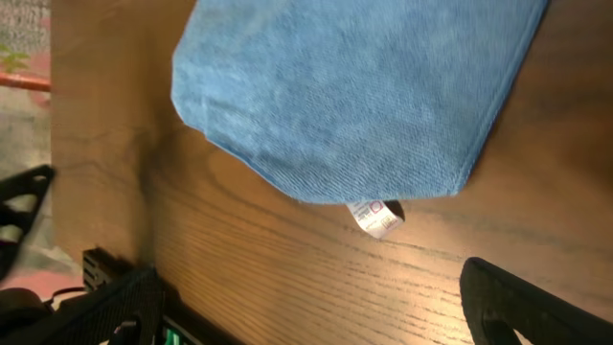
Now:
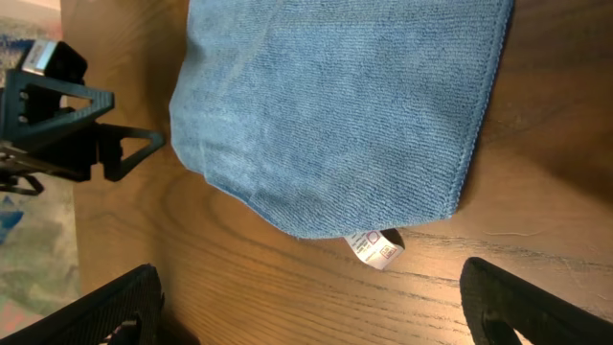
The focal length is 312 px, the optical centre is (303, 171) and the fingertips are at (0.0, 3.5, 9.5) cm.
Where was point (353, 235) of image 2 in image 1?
[357, 203]
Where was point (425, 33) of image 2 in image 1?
[458, 12]
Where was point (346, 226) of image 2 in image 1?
[351, 193]
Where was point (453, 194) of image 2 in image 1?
[463, 171]
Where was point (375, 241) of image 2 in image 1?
[378, 211]
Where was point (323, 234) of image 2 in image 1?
[327, 199]
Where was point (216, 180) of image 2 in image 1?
[217, 138]
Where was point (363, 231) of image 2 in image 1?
[368, 199]
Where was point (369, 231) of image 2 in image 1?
[373, 200]
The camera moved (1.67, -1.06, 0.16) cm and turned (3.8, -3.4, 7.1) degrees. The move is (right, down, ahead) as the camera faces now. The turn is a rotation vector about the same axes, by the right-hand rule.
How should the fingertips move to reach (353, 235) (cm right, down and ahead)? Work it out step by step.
Match in image 1: (357, 203)
Lens distortion: small
Without the rotation = (357, 203) rotated by (-3.8, 3.4, -7.1) degrees = (382, 216)
Shift in x = 382 − 353 = 29 px
Pixels from centre = 382 − 303 = 79 px
Depth = (focal length × move right − pixels from centre × move ahead) / shift = (312 × 1.67 − 79 × 0.16) / 29 = (521.04 − 12.64) / 29 = 508.4 / 29 = 17.5 cm
Right of the camera = (x − centre x) × depth / focal length = (353 − 303) × 17.5 / 312 = 2.8 cm
Down from the camera = (y − centre y) × depth / focal length = (235 − 171) × 17.5 / 312 = 3.6 cm
Offset = (right, down, depth) − fingertips = (2.8, 3.6, 17.5) − (0.0, 3.5, 9.5) = (2.8, 0.1, 8.0) cm
Between the fingers? no
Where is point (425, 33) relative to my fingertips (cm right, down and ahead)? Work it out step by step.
Match in image 1: (458, 12)
Lens distortion: small
Without the rotation = (458, 12) rotated by (-3.8, 3.4, -7.1) degrees = (456, 14)
Shift in x = 456 − 425 = 31 px
Pixels from centre = 456 − 303 = 153 px
Depth = (focal length × move right − pixels from centre × move ahead) / shift = (312 × 1.67 − 153 × 0.16) / 31 = (521.04 − 24.48) / 31 = 496.56 / 31 = 16.0 cm
Right of the camera = (x − centre x) × depth / focal length = (425 − 303) × 16.0 / 312 = 6.3 cm
Down from the camera = (y − centre y) × depth / focal length = (33 − 171) × 16.0 / 312 = -7.1 cm
Offset = (right, down, depth) − fingertips = (6.3, -7.1, 16.0) − (0.0, 3.5, 9.5) = (6.3, -10.6, 6.5) cm
Between the fingers? no
